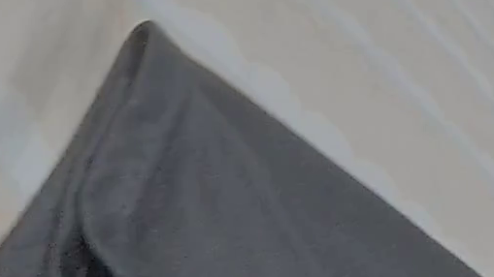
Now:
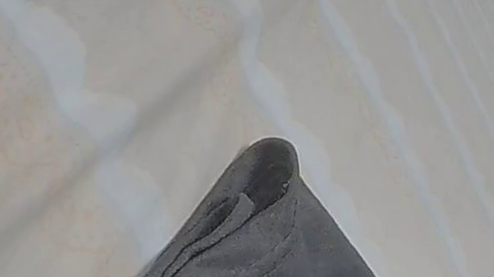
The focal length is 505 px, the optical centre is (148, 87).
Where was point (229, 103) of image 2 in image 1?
[99, 6]
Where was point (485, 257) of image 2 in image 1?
[461, 97]
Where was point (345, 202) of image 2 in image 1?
[270, 77]
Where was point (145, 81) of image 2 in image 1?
out of view
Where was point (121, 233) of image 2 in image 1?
out of view
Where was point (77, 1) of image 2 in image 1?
out of view
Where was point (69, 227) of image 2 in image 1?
out of view
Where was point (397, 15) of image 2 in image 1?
out of view
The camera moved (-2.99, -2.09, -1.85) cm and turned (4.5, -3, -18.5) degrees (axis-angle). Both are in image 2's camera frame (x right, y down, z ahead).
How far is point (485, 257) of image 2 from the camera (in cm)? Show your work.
Same point in image 1: (461, 97)
Lens distortion: too large to triangulate
Depth by eye ≈ 26.4 cm
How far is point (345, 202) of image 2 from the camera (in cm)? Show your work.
Same point in image 1: (270, 77)
Lens distortion: too large to triangulate
Depth by eye ≈ 19.0 cm
